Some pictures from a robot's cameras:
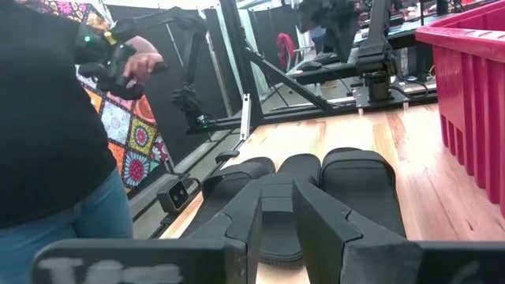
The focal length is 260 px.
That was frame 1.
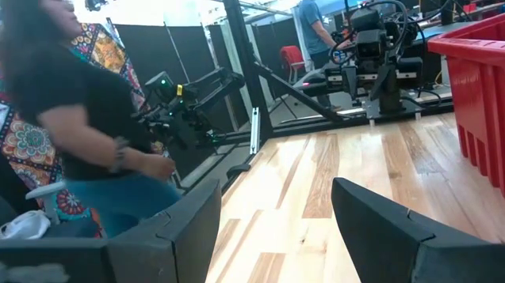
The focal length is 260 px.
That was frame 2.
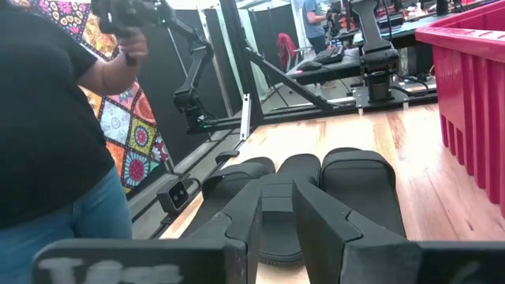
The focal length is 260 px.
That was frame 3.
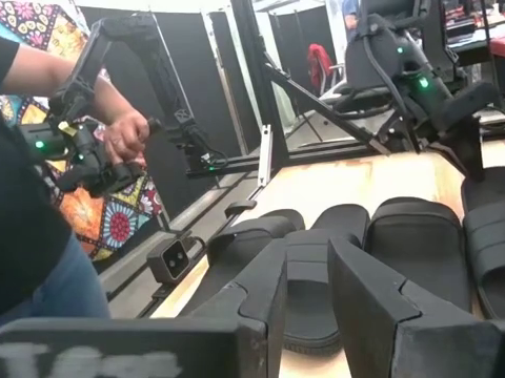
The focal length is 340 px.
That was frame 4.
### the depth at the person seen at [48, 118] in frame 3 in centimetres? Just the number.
52.5

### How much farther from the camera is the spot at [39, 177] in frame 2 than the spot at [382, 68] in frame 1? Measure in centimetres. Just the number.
96.8

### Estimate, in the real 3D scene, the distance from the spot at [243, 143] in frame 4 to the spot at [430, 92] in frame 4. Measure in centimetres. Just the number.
334.4

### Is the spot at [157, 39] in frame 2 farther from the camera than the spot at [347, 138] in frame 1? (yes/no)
yes

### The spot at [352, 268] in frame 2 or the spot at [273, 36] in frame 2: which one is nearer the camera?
spot at [352, 268] in frame 2

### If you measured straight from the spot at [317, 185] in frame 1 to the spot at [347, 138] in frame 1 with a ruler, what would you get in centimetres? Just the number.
22.9

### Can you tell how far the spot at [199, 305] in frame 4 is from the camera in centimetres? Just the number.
35.6

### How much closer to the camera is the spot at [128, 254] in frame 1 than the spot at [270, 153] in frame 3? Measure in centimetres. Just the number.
56.6

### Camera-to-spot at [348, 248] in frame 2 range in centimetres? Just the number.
9.2

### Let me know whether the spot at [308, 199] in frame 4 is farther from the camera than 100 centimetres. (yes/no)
no

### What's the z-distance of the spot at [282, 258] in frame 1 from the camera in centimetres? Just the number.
28.3

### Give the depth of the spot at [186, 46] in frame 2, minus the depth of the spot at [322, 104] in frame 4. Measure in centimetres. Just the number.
233.6

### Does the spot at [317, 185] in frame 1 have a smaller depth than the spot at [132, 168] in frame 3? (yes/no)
yes

